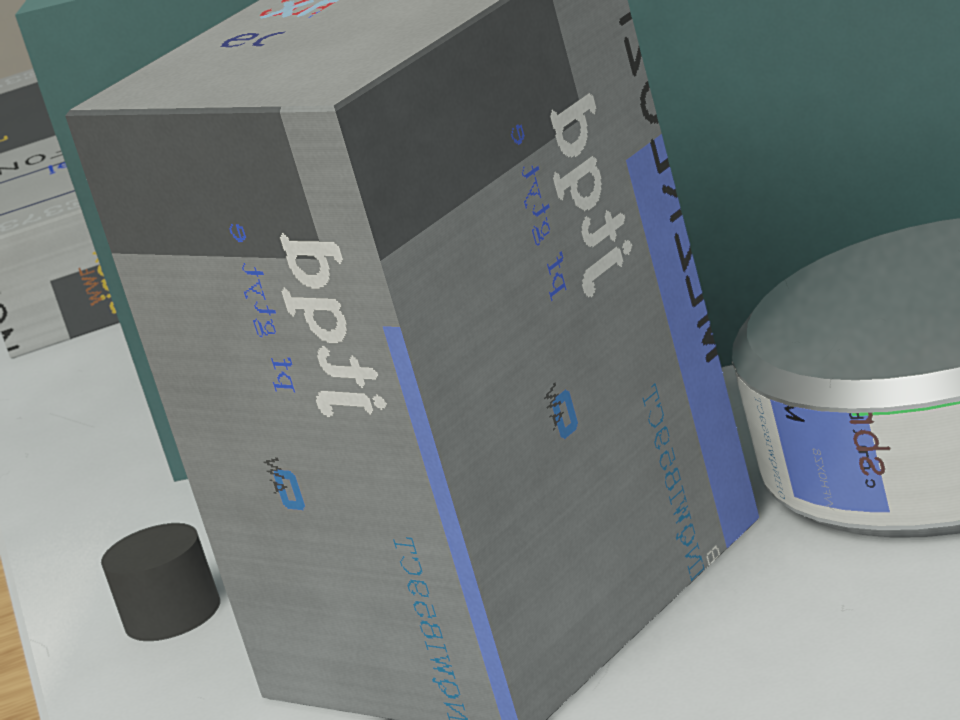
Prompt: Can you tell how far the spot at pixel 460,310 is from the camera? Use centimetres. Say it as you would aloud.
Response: Fifty-one centimetres

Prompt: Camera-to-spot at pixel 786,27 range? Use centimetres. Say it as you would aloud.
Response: Sixty-three centimetres

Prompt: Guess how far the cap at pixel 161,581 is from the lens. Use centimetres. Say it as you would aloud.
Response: Sixty centimetres

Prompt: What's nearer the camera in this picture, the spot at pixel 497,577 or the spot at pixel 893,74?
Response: The spot at pixel 497,577

